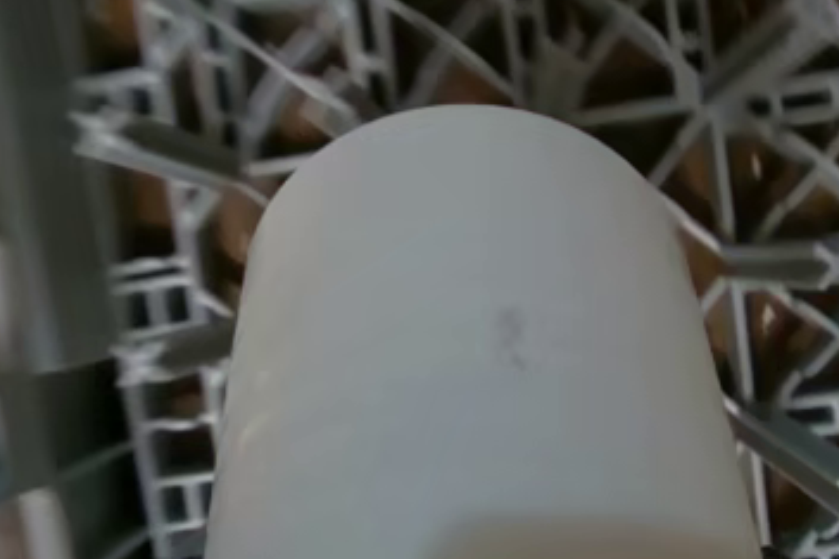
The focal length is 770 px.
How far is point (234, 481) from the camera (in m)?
0.085
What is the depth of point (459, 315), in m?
0.084
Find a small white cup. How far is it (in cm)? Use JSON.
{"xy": [488, 412], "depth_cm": 7.7}
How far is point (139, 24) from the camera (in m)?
0.260
